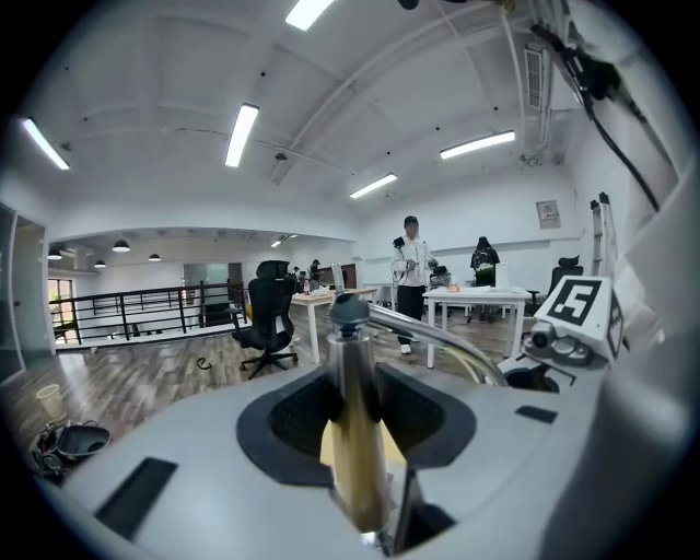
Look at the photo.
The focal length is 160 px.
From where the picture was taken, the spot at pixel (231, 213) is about 2.86 metres away.
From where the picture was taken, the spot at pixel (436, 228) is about 3.74 metres away.
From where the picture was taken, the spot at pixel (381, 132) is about 2.31 metres away.
